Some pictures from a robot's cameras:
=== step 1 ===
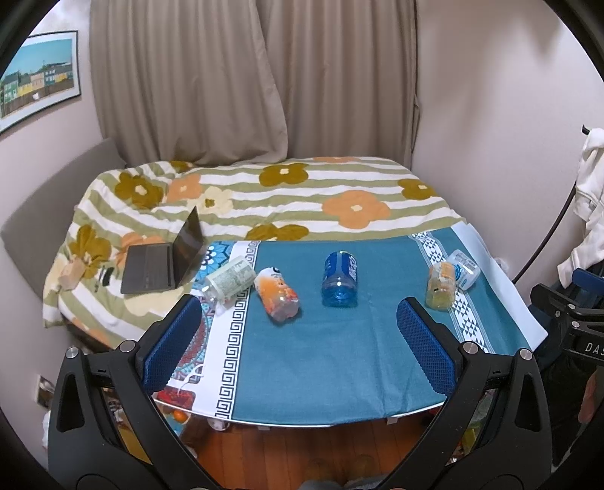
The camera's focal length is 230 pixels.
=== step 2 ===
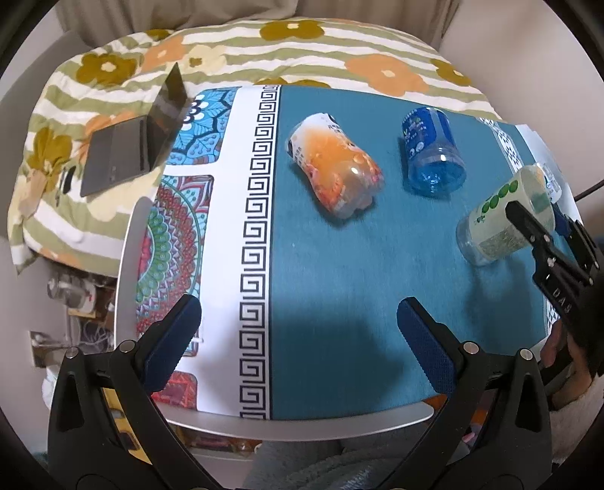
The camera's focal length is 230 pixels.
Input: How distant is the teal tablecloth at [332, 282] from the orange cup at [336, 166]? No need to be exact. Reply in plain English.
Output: Estimated: 10 cm.
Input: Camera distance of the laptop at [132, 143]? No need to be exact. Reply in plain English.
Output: Estimated at 48 cm.
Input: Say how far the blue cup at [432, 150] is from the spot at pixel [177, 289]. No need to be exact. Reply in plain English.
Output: Close to 27 cm.
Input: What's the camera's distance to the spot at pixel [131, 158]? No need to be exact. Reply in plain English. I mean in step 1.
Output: Maybe 128 cm.
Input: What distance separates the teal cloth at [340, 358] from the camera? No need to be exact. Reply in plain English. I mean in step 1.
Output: About 33 cm.
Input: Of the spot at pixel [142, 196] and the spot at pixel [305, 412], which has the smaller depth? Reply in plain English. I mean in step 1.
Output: Going with the spot at pixel [305, 412].
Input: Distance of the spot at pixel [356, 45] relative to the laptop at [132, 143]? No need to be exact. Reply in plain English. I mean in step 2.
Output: Just about 86 cm.
